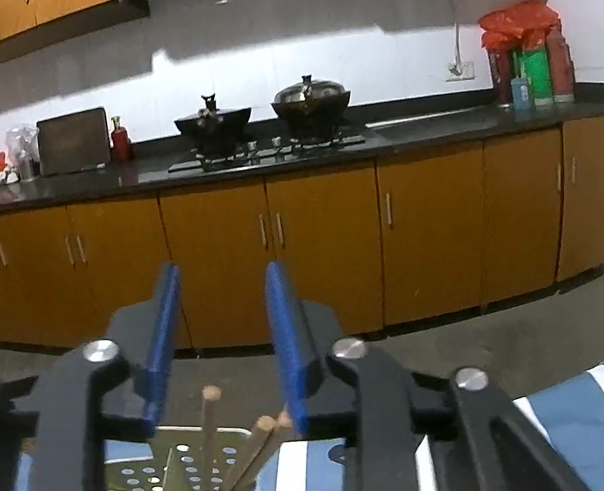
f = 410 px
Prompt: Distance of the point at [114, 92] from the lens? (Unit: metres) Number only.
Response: 1.76

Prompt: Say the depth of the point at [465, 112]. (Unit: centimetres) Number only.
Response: 172

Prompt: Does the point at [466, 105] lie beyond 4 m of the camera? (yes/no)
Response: No.

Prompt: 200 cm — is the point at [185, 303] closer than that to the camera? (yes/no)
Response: Yes.

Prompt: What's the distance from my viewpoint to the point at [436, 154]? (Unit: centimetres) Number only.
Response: 136

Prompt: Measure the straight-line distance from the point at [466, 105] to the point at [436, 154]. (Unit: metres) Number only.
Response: 0.69

